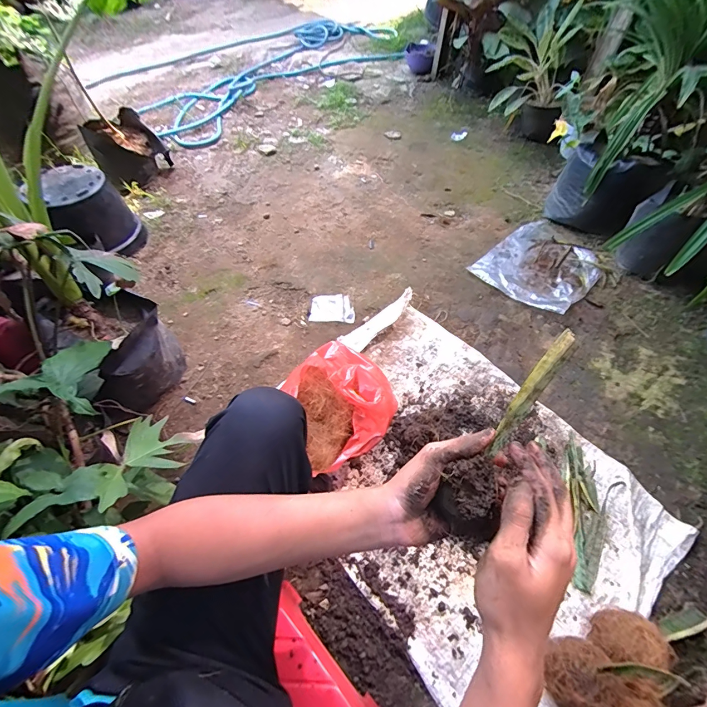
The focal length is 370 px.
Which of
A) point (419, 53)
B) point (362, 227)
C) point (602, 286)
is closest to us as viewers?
point (602, 286)

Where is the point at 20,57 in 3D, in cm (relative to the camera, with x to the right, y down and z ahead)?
(-110.3, -98.3, 122.9)

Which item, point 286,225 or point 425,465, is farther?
point 286,225

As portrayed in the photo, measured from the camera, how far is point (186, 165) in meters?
1.610

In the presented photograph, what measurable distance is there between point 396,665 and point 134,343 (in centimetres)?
84.4

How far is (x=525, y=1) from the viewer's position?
1.674 m

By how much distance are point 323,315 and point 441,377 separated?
0.407 meters

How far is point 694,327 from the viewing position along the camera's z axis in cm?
111.9

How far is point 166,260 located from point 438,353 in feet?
3.170

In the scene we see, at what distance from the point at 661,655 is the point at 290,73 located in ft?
8.818

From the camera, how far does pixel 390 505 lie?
336 millimetres

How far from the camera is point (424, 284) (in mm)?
1234

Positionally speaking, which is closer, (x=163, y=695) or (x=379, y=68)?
(x=163, y=695)

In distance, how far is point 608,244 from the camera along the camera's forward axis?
1.163m

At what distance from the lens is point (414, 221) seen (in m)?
1.444

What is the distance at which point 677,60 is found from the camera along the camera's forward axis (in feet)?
3.326

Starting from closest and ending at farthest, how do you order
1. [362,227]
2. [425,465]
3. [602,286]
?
1. [425,465]
2. [602,286]
3. [362,227]

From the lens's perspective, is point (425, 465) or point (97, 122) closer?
point (425, 465)

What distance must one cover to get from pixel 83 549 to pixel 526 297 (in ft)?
4.013

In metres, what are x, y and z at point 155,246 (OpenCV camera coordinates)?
(-0.715, -0.386, 1.336)

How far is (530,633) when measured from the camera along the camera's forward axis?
0.265 metres

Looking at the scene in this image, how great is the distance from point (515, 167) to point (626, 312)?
2.749ft

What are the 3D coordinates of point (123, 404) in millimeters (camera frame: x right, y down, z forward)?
(-528, 118, 852)
